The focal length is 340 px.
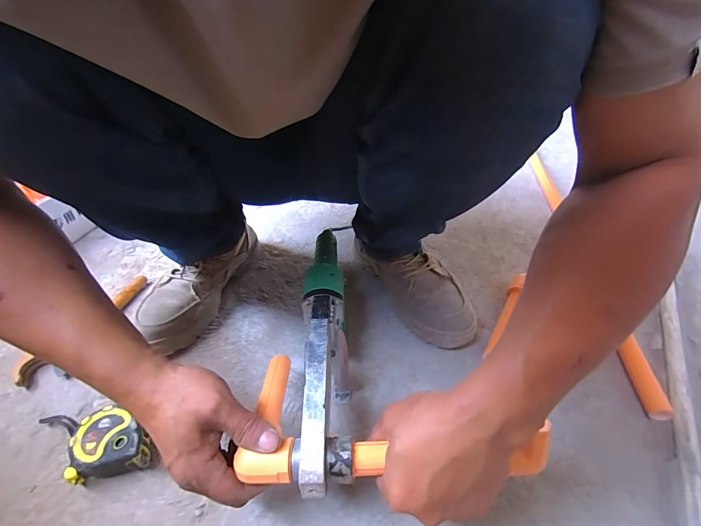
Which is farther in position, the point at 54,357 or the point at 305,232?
the point at 305,232

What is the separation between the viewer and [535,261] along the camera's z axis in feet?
0.944

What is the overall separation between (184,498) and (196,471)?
143mm

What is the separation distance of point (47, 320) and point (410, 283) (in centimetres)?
41.1

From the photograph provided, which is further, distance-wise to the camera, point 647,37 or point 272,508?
point 272,508

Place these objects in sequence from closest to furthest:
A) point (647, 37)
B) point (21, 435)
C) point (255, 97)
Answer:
point (647, 37) → point (255, 97) → point (21, 435)

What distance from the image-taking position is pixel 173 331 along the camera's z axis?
489mm

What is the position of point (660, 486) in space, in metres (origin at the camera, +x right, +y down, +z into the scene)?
(0.325, 0.234, 0.361)

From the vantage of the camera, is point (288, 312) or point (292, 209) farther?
point (292, 209)

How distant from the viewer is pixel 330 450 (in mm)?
285

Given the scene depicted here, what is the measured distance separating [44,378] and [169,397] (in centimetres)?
33.2

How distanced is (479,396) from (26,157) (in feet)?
1.082

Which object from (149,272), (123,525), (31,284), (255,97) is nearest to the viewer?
(255,97)

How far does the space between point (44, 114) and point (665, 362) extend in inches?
27.38

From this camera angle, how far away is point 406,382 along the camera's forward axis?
46.5cm

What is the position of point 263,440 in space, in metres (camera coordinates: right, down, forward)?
(-0.072, 0.146, 0.283)

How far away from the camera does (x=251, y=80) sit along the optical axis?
222mm

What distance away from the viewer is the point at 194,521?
13.63 inches

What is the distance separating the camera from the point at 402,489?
0.257 meters

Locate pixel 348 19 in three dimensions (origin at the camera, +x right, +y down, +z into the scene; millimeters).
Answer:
(-1, -132, 186)

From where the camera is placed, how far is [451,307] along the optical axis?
488 mm

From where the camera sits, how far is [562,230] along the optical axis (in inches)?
10.88

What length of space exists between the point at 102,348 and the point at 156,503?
19.7cm
